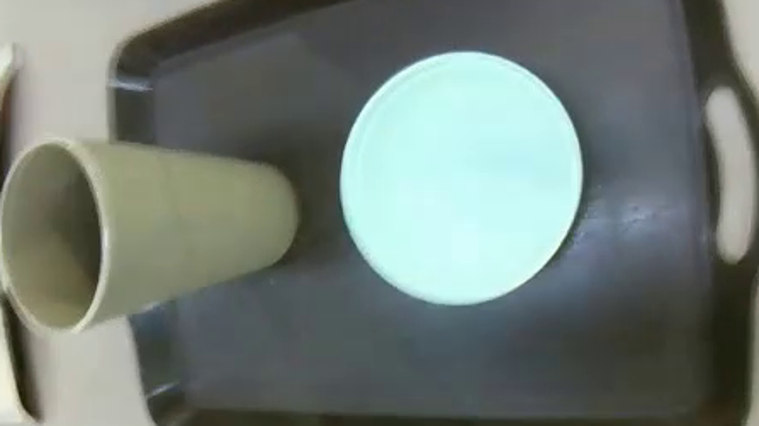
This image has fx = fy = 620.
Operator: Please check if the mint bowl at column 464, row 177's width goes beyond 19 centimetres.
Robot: Nope.
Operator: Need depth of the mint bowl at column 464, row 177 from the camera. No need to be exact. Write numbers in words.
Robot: Thirty-two centimetres.
